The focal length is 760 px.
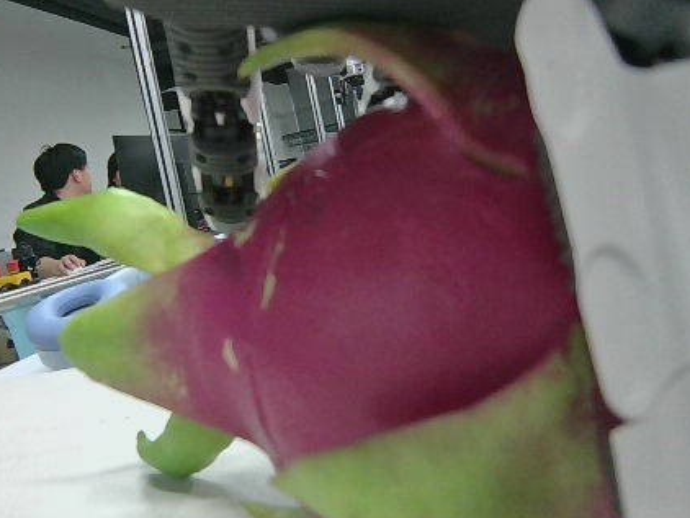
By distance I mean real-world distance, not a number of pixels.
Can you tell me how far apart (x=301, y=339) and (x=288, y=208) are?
0.020 metres

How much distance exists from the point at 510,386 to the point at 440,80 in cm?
4.1

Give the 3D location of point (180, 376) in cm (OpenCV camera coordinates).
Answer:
(-2.9, 2.1, 13.5)

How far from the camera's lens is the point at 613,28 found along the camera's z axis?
2.85 inches

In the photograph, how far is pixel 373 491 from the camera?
11.2 centimetres

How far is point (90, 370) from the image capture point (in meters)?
0.154

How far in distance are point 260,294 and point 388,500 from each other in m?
0.036

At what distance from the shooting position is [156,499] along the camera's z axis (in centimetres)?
23.0

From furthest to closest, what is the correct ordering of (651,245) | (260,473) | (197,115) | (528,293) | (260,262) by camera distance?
(260,473)
(197,115)
(260,262)
(528,293)
(651,245)

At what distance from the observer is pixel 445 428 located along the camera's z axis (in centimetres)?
10.4

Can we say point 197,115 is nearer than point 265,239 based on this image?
No

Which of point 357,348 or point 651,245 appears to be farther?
point 357,348

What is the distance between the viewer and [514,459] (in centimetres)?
10.2

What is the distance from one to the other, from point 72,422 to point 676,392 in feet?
1.045

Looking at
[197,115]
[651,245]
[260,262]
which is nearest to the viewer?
[651,245]

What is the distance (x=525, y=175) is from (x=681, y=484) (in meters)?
0.042

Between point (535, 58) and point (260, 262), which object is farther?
point (260, 262)

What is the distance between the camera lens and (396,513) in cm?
11.1

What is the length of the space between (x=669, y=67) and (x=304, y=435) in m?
0.072

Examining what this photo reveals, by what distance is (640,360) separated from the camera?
0.074m

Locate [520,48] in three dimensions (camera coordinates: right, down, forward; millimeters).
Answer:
(19, -22, 80)

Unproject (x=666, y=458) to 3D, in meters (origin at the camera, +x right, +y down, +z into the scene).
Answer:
(0.030, 0.019, 0.073)

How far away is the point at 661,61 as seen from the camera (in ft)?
0.232
